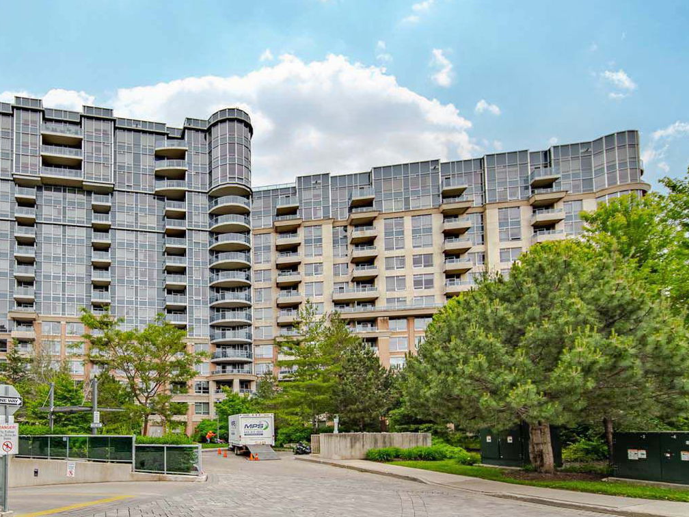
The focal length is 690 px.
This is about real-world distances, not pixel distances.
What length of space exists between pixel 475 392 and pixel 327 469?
1636cm

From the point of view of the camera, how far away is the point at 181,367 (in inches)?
1853

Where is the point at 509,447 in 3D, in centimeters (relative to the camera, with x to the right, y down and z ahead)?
(700, 808, 3061)

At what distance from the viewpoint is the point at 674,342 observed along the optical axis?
22.3 m

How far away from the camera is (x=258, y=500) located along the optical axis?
66.1 ft

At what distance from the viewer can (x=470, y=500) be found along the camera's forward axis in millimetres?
21042

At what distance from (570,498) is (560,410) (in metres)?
2.51

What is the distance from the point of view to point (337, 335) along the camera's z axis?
189 feet

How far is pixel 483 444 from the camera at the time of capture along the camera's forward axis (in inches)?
1273

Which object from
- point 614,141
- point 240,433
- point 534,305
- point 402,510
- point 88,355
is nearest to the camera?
point 402,510

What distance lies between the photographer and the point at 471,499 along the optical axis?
21.5m

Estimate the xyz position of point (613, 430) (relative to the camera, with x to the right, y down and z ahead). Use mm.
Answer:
(10541, 6770, 28550)

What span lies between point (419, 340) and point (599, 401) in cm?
5488

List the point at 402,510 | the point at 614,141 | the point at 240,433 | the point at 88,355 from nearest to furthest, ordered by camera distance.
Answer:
the point at 402,510 < the point at 240,433 < the point at 88,355 < the point at 614,141

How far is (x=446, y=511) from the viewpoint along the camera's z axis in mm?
18284

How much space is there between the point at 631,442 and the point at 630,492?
9.64ft

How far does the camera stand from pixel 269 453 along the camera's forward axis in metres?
48.5

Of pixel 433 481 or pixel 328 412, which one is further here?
pixel 328 412

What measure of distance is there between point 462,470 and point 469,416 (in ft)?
24.3

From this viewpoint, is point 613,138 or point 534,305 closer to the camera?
point 534,305

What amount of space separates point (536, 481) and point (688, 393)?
18.9 feet

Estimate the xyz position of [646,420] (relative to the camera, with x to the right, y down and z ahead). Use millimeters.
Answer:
(10584, 5717, 25624)

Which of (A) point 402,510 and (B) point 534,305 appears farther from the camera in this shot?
(B) point 534,305
